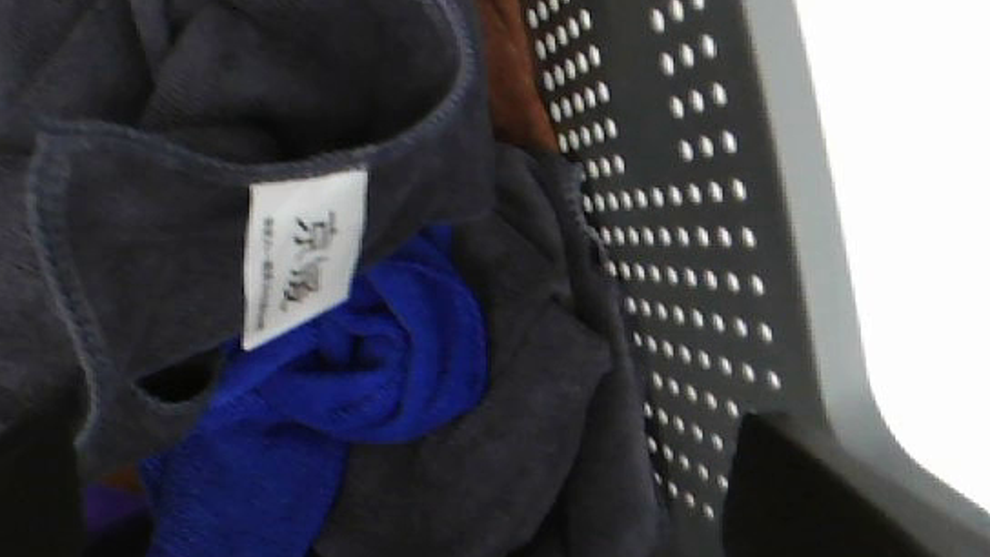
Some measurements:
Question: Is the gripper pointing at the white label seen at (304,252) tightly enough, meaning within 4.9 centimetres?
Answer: yes

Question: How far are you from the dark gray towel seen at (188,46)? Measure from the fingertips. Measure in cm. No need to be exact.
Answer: Distance is 12 centimetres.

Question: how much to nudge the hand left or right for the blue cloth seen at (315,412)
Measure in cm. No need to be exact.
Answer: About 2 centimetres left.

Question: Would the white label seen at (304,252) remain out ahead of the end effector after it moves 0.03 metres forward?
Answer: yes

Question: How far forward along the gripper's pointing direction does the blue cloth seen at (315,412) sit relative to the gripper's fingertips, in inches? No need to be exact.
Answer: Roughly 5 inches ahead of the tips.

